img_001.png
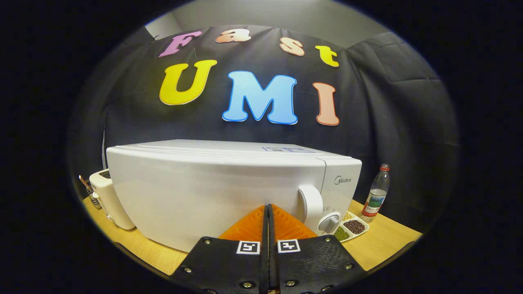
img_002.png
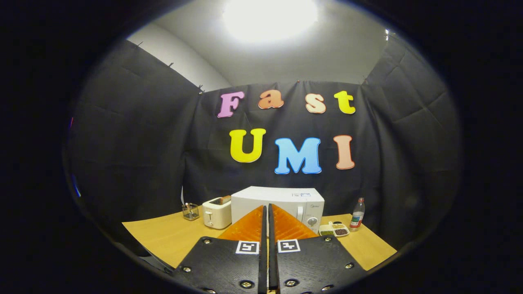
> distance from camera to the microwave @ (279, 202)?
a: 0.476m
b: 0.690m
a
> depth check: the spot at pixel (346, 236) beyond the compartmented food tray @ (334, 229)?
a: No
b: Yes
a
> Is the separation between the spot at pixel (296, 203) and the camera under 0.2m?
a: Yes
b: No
b
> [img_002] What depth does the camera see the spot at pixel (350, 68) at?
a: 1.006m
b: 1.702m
b
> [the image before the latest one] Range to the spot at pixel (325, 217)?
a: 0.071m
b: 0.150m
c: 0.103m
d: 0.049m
b
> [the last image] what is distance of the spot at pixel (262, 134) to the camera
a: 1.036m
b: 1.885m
a
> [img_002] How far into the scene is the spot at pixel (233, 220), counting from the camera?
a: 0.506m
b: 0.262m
a
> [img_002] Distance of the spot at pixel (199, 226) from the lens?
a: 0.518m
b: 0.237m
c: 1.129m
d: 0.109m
a
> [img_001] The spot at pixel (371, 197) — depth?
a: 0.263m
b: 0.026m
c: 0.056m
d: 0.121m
a
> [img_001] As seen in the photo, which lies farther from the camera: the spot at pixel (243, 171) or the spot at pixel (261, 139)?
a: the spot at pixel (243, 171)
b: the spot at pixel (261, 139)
b
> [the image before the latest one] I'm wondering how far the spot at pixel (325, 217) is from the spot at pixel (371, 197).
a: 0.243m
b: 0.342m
a
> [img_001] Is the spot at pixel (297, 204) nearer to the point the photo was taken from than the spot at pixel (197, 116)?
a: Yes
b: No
a
